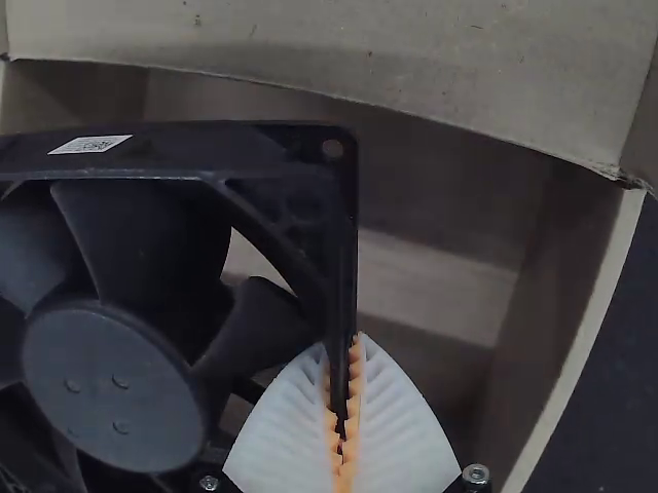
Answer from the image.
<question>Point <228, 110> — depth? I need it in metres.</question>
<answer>0.211 m</answer>
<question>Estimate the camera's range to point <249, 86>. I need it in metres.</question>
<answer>0.206 m</answer>
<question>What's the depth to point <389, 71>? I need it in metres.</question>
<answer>0.104 m</answer>
